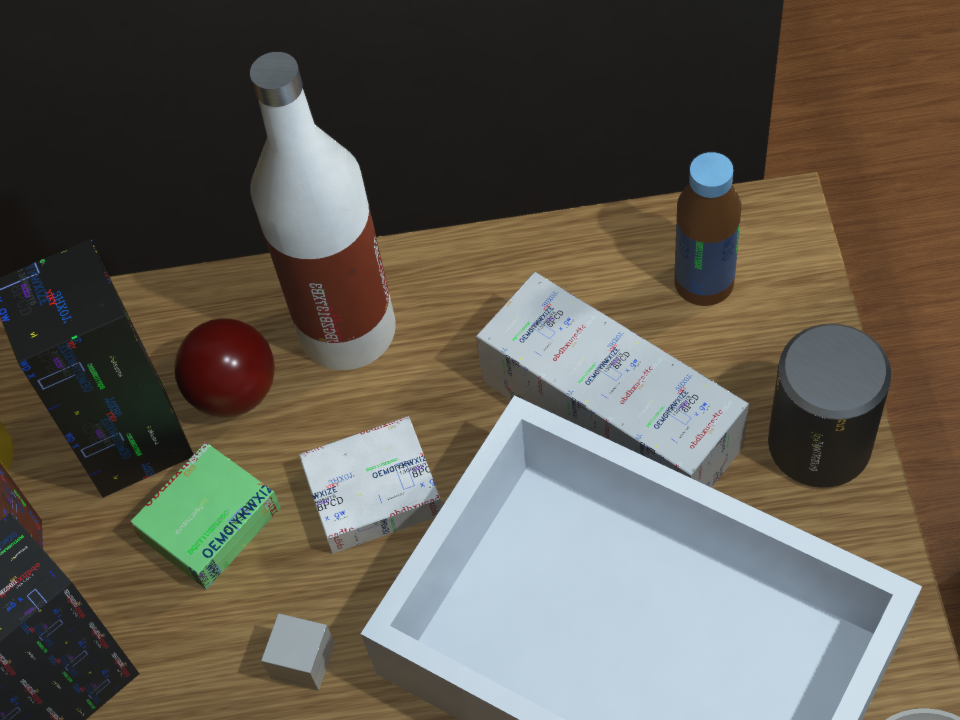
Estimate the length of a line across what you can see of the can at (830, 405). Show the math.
True size ≈ 7.2 cm
Edges: (774, 392), (880, 418)
Apparent size = √((880 - 774)² + (418 - 392)²) = 109 px
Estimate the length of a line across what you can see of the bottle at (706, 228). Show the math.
True size ≈ 4.5 cm
Edges: (676, 227), (739, 230)
Apparent size = √((739 - 676)² + (230 - 227)²) = 63 px
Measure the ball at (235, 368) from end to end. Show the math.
True size ≈ 7.2 cm
Edges: (174, 368), (274, 368)
Apparent size = 274 - 174 = 100 px
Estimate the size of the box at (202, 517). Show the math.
True size ≈ 8.3 cm
Edges: (166, 558), (244, 471)
Apparent size = √((244 - 166)² + (558 - 471)²) = 117 px
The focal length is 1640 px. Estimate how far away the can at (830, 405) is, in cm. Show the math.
Distance = focal length × true size / apparent size = 1640 × 7.2 / 109 = 108.3 cm
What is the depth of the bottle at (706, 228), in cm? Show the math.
Distance = focal length × true size / apparent size = 1640 × 4.5 / 63 = 117.1 cm
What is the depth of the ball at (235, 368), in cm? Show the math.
Distance = focal length × true size / apparent size = 1640 × 7.2 / 100 = 118.1 cm
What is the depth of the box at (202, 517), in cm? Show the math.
Distance = focal length × true size / apparent size = 1640 × 8.3 / 117 = 116.3 cm
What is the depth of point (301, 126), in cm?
104.2
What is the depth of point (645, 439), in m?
1.124
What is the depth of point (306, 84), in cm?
140.6
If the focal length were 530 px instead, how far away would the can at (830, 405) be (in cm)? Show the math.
Distance = focal length × true size / apparent size = 530 × 7.2 / 109 = 35.0 cm
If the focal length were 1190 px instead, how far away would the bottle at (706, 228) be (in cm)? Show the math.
Distance = focal length × true size / apparent size = 1190 × 4.5 / 63 = 85.0 cm
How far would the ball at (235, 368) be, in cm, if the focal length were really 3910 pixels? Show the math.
Distance = focal length × true size / apparent size = 3910 × 7.2 / 100 = 281.5 cm
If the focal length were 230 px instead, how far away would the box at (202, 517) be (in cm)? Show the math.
Distance = focal length × true size / apparent size = 230 × 8.3 / 117 = 16.3 cm
